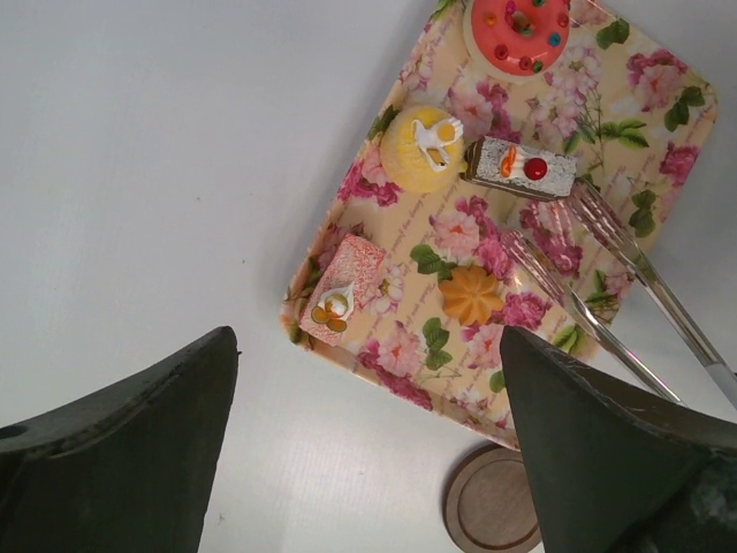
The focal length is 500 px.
Operator: i need the depth for the orange flower pastry seen at x=470, y=295
A. 17.2 centimeters B. 66.7 centimeters C. 33.9 centimeters D. 131.3 centimeters
Robot: C
Operator: Range to the floral tray seen at x=621, y=110?
A. 66.3 centimeters B. 125.7 centimeters C. 18.4 centimeters D. 34.9 centimeters
Robot: D
Operator: Point x=424, y=487 and the pink slice seen at x=342, y=290: which one is nearer to the camera?
A. point x=424, y=487 B. the pink slice seen at x=342, y=290
Robot: B
Operator: Camera-to-cherry seen at x=538, y=169 range?
A. 15.8 centimeters B. 30.7 centimeters C. 59.7 centimeters D. 116.1 centimeters
Robot: B
Operator: Where along the depth axis is the yellow round cake seen at x=420, y=149, counting from the camera?
A. 13.6 centimeters B. 29.8 centimeters C. 6.2 centimeters D. 65.3 centimeters
Robot: B
Operator: Need depth of the red donut seen at x=519, y=22 from the camera.
A. 30.6 centimeters B. 66.7 centimeters
Robot: A
Operator: Distance of point x=14, y=129 from camera < 15 centimeters?
A. Yes B. No
Robot: B
Operator: Find the depth of point x=309, y=446.
A. 33.8 centimeters B. 66.5 centimeters
Robot: A
